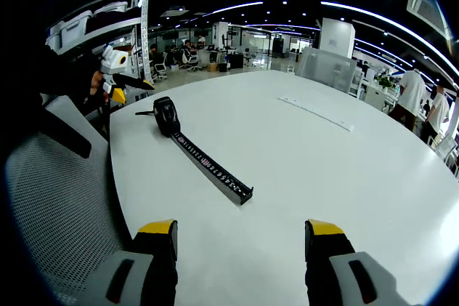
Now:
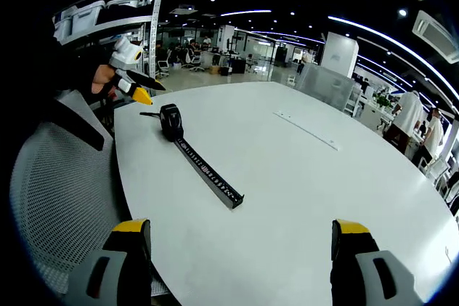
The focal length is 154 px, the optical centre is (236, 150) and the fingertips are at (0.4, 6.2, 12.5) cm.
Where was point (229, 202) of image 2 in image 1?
[236, 197]
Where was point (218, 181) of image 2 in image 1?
[221, 174]
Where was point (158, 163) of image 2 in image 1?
[156, 161]
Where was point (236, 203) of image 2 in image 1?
[244, 197]
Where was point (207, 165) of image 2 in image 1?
[208, 157]
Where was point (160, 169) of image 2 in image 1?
[157, 167]
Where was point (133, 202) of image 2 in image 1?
[128, 205]
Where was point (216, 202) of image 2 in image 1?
[221, 197]
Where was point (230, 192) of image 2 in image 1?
[236, 185]
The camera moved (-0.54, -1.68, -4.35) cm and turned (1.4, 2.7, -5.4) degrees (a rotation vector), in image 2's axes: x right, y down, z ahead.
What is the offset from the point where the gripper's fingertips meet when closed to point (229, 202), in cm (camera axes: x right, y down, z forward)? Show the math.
Same point in image 1: (236, 197)
Lens distortion: small
Corrected for the turn = (236, 197) rotated by (-1.4, -2.7, 5.4) degrees = (224, 201)
Parallax in x = 224 − 229 = -5 px, too small to triangulate
Depth by eye ≈ 26.0 cm
Right of the camera ≈ -1.1 cm
Down from the camera ≈ 9.1 cm
From the fingertips = (right, down, depth) − fingertips = (-1.1, 9.1, 26.0) − (0.4, 6.2, 12.5) = (-1.5, 2.9, 13.5) cm
Would closing now pinch that exact spot? no
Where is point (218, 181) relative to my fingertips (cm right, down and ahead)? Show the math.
Same point in image 1: (221, 174)
Lens distortion: small
Corrected for the turn = (221, 174) rotated by (-1.4, -2.7, 5.4) degrees = (211, 176)
Parallax in x = 211 − 218 = -7 px, too small to triangulate
Depth by eye ≈ 28.7 cm
Right of the camera = (x − centre x) × depth / focal length = (218 − 236) × 28.7 / 154 = -3.4 cm
Down from the camera = (y − centre y) × depth / focal length = (181 − 150) × 28.7 / 154 = 5.8 cm
From the fingertips = (right, down, depth) − fingertips = (-3.4, 5.8, 28.7) − (0.4, 6.2, 12.5) = (-3.8, -0.4, 16.2) cm
Would closing now pinch that exact spot? no
